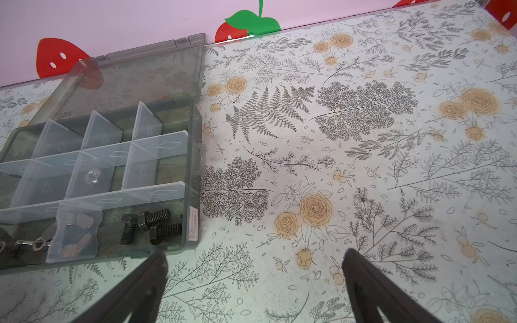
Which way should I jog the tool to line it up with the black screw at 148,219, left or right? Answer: left
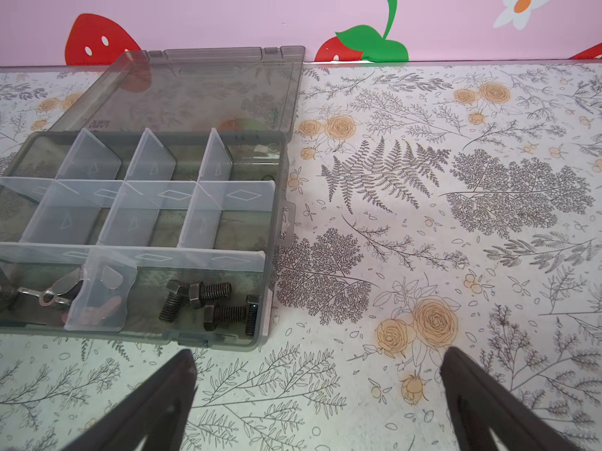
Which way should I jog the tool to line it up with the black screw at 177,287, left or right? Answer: left
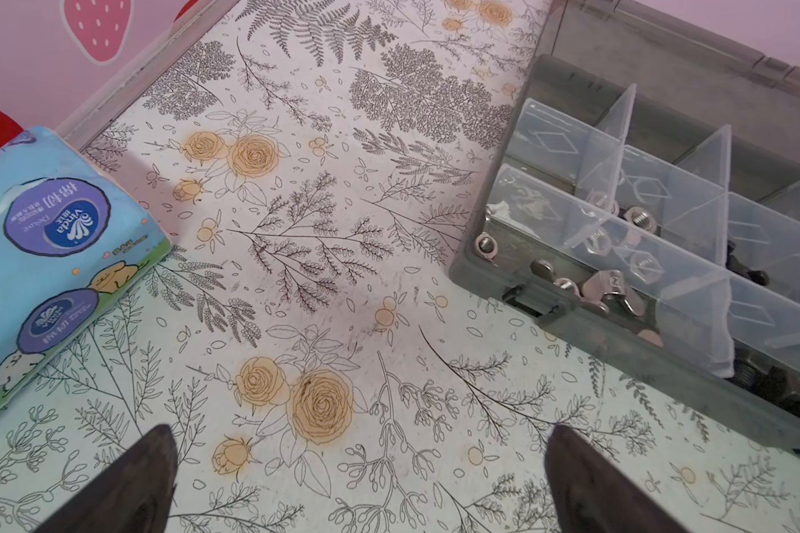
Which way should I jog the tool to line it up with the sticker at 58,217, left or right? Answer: left
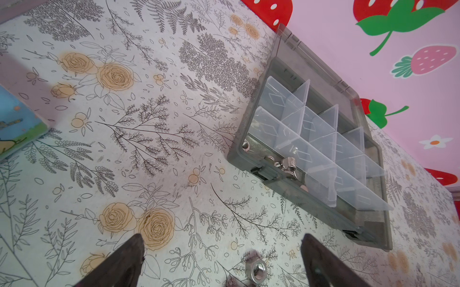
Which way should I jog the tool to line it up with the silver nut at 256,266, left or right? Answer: right
